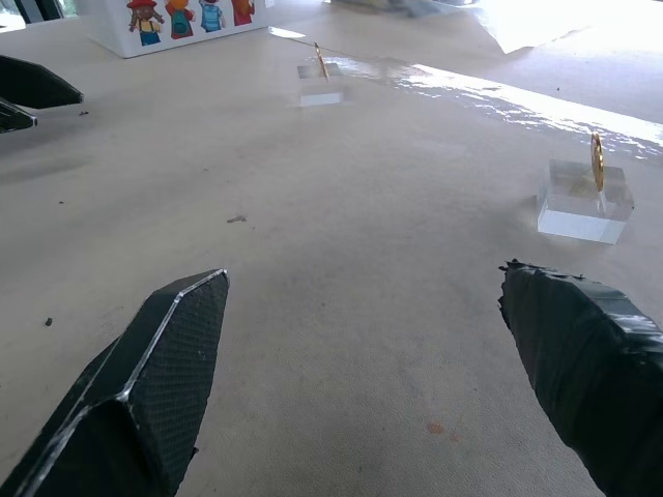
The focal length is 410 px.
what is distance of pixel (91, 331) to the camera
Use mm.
about 146 mm
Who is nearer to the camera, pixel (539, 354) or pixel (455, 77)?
pixel (539, 354)
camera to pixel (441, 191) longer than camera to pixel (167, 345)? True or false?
true
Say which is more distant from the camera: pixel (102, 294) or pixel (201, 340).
pixel (102, 294)
